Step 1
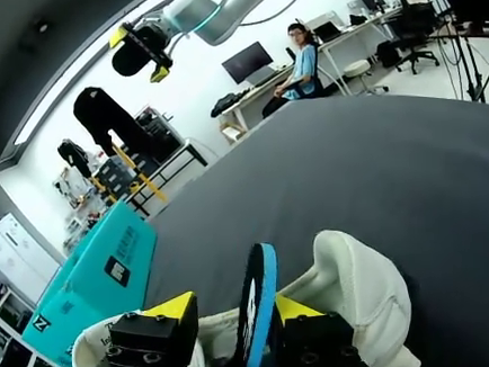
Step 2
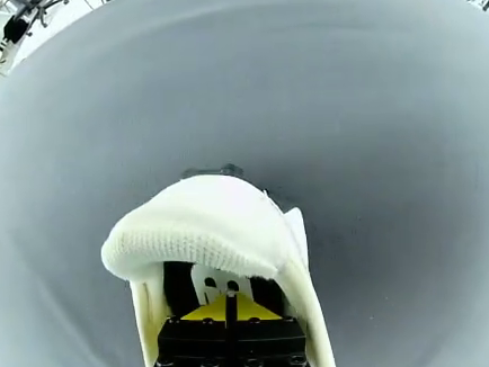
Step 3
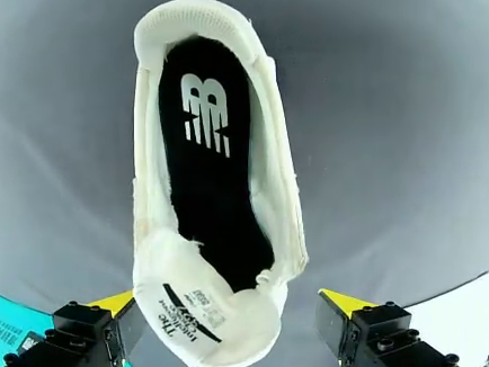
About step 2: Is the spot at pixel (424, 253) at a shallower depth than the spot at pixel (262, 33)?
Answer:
yes
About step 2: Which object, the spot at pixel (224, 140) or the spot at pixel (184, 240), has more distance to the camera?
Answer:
spot at pixel (224, 140)
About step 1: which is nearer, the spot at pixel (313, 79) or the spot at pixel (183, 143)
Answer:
spot at pixel (313, 79)
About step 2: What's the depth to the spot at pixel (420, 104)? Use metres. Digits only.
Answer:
0.17
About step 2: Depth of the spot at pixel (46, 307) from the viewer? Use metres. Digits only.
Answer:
0.16
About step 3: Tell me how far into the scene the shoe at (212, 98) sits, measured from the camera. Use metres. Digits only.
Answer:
0.15
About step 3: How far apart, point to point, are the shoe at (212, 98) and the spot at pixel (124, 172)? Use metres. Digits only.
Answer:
0.11
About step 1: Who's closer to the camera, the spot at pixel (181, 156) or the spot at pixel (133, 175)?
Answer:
spot at pixel (133, 175)
